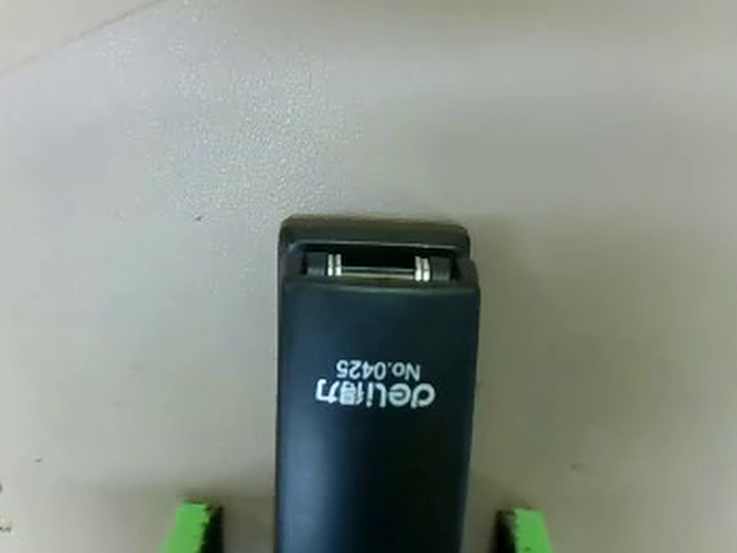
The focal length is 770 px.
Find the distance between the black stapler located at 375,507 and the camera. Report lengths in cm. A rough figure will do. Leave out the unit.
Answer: 10
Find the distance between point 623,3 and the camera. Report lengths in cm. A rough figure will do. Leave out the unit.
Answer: 12
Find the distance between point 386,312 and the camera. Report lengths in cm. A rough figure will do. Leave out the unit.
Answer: 10
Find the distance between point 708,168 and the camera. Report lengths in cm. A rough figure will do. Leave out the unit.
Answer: 13
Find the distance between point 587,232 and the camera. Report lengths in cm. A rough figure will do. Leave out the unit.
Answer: 14
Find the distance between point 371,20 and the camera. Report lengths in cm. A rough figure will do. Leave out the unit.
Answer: 12
